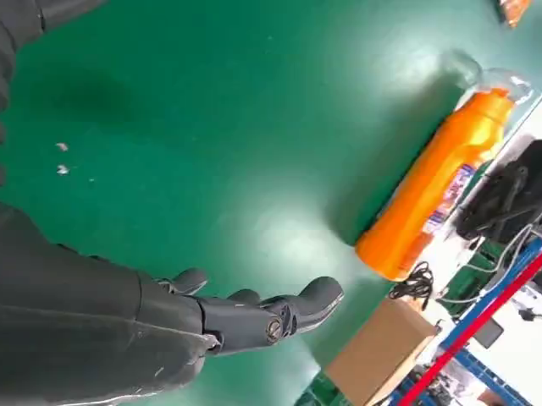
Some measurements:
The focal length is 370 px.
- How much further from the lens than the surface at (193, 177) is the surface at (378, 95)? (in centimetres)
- The front-to-back separation from the surface at (193, 177) back to the surface at (378, 95) is 9.2 cm.
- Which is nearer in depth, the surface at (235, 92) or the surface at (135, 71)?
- Out of the surface at (235, 92) and the surface at (135, 71), closest to the camera is the surface at (135, 71).
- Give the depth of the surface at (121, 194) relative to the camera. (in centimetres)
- In this image, the depth of the surface at (121, 194) is roughly 24.4 cm.
